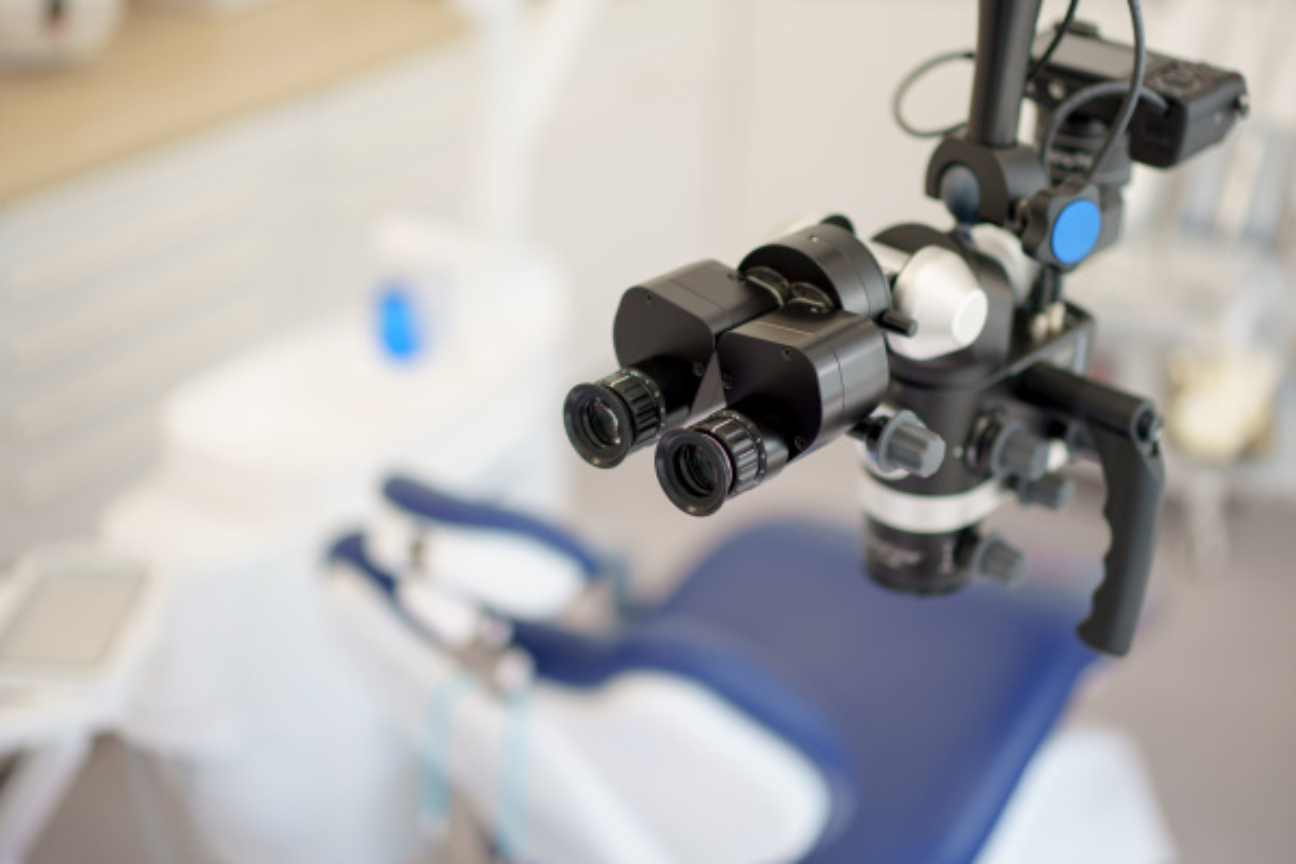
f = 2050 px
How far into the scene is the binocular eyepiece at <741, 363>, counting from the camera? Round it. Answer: 93 centimeters
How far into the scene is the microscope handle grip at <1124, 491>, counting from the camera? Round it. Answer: 108 centimeters
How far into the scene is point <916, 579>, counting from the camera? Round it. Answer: 113 centimeters
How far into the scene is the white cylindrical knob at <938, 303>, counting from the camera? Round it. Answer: 97 centimeters
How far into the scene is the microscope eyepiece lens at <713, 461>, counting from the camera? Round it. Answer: 90 centimeters
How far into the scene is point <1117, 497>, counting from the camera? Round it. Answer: 109 centimeters
